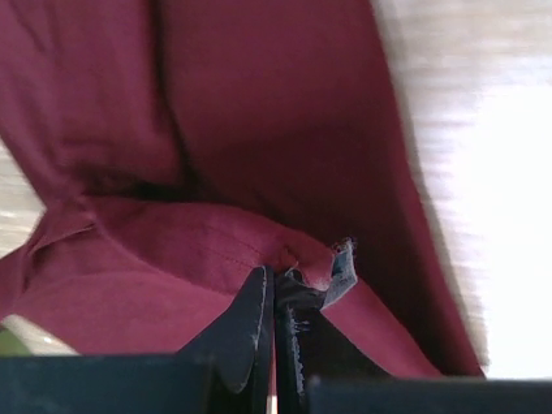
* **depth reading for the point at (123, 104) (centimeters):** 23.5
* **range to the point at (551, 229) (centimeters):** 19.1
* **closest to lens, the point at (38, 233) or the point at (165, 65):** point at (165, 65)
* **estimated 3D distance, the point at (165, 65) to the point at (509, 296) (centimeters):** 17.7
* **camera depth of the point at (509, 296) (centimeters):** 21.6
* **lens-to-point at (306, 150) distance (centimeters):** 21.4
* **camera depth of the point at (396, 83) (centimeters):** 18.6
